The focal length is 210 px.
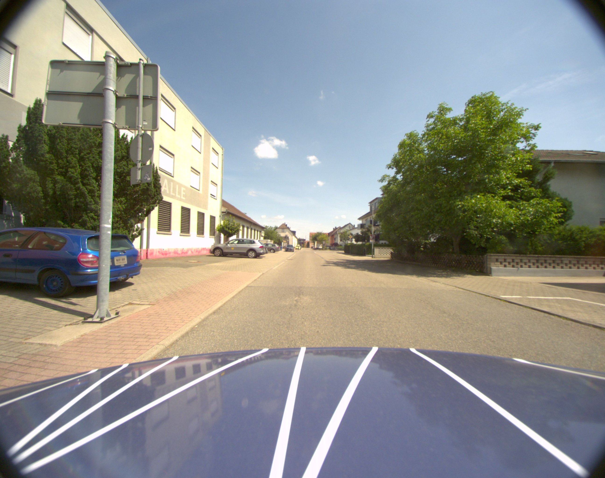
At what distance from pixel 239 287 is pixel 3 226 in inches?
289

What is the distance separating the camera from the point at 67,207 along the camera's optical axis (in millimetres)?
6066

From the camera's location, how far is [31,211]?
5902mm

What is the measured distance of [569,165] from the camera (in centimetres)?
1225

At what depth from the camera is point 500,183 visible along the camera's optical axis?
1003 cm

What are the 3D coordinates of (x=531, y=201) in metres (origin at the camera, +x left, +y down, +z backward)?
(-12.13, -2.12, -11.29)

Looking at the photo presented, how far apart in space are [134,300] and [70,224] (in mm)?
3671

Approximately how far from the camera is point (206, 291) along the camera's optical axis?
6.25m

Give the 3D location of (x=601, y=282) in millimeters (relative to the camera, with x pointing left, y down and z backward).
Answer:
(-12005, 1676, -8575)

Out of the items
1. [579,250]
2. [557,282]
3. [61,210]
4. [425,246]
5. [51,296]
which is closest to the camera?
[51,296]

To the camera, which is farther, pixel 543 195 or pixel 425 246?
pixel 425 246

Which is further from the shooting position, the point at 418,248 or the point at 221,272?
the point at 418,248

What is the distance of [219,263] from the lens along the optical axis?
44.8 feet

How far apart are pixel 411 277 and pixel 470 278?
8.46 feet

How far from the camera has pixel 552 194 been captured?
37.4 feet

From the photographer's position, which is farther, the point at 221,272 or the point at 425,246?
the point at 425,246

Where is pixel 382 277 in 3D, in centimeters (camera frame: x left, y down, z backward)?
(-366, 167, -990)

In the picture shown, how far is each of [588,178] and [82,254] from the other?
24.0 metres

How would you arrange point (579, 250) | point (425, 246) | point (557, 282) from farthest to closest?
1. point (425, 246)
2. point (579, 250)
3. point (557, 282)

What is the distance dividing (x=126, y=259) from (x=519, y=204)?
1709cm

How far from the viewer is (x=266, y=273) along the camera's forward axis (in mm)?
10172

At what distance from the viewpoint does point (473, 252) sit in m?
13.2

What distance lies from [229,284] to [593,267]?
16060mm
